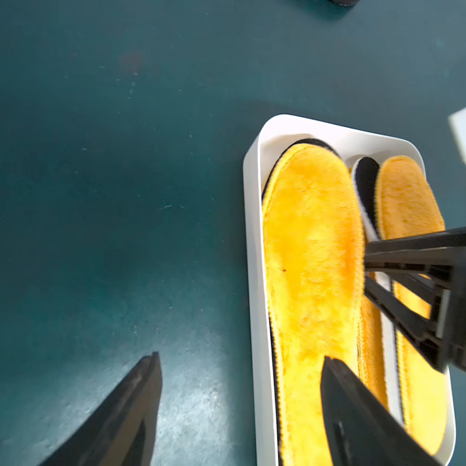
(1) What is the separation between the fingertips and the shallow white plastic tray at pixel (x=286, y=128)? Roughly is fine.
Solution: 16 centimetres.
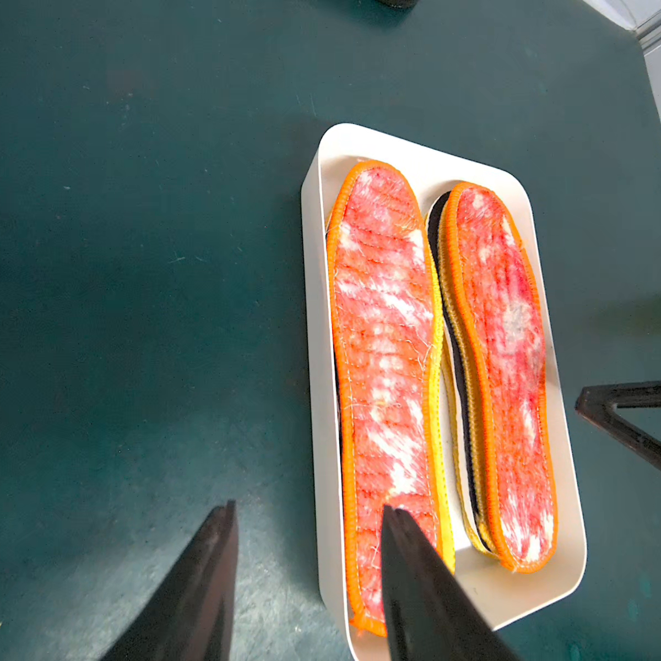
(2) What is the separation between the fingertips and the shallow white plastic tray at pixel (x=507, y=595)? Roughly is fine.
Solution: 20 centimetres.
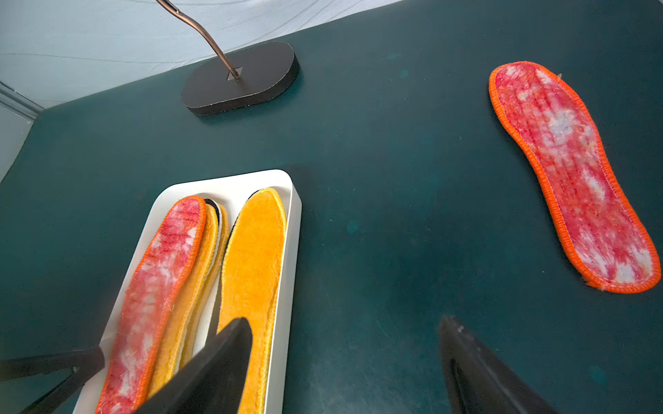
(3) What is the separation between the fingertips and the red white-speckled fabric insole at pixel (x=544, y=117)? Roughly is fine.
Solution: 30 centimetres.
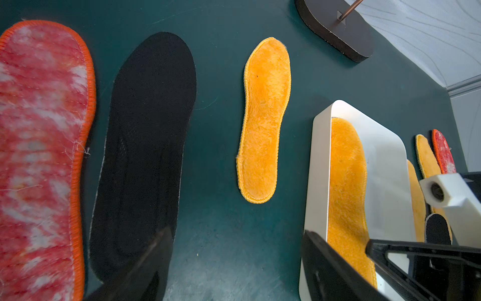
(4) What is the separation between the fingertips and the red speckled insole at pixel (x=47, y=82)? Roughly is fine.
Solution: 20 centimetres.
